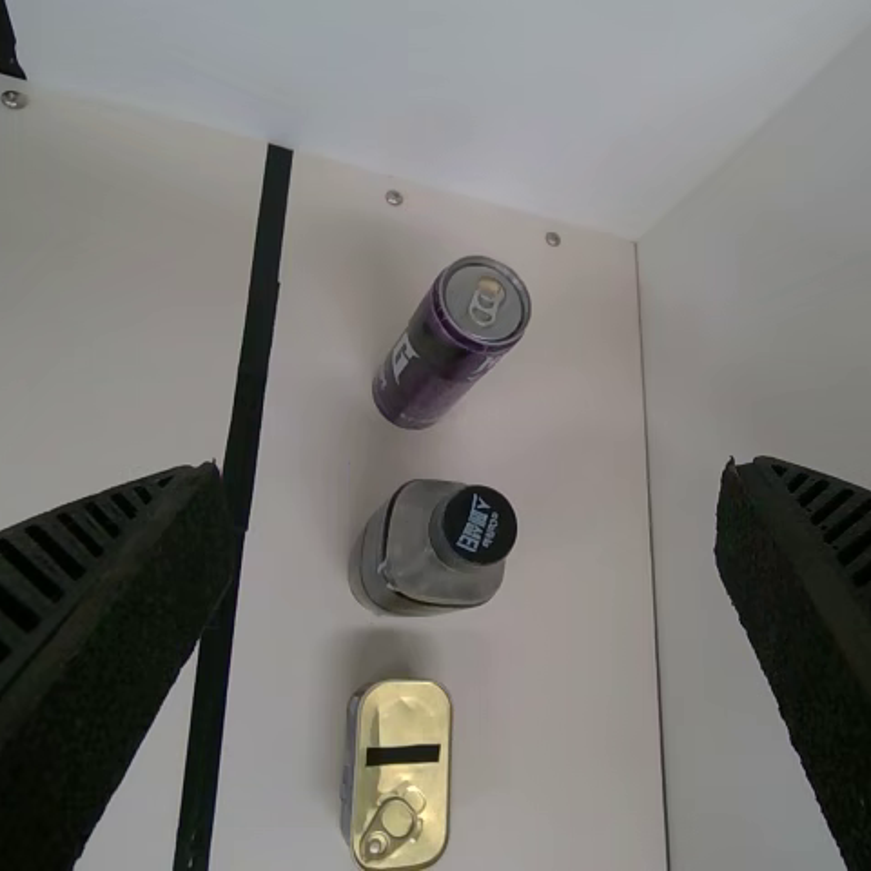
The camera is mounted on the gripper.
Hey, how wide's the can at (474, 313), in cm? about 5.3 cm
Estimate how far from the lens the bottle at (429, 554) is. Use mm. about 352 mm
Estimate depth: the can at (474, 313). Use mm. about 389 mm
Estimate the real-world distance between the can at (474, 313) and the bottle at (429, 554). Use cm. about 13.2 cm
